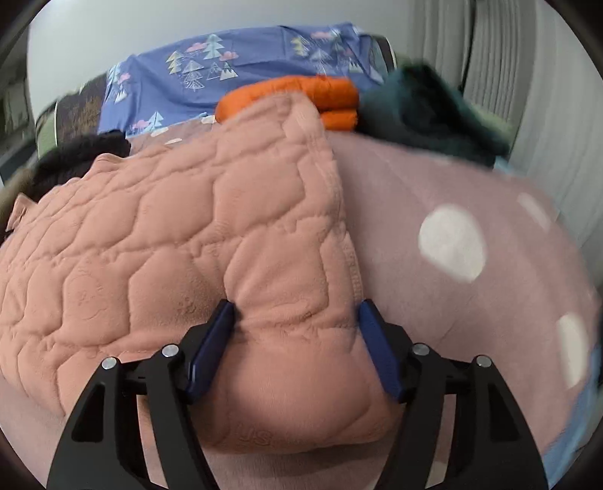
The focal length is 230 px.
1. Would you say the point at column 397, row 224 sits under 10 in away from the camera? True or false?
True
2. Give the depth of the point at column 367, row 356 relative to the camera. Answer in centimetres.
9.1 cm
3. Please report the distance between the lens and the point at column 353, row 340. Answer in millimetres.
97 mm
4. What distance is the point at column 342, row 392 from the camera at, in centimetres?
7.6 cm
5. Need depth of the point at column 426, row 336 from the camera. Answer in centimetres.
11.6 cm
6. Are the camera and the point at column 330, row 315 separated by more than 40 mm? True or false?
True
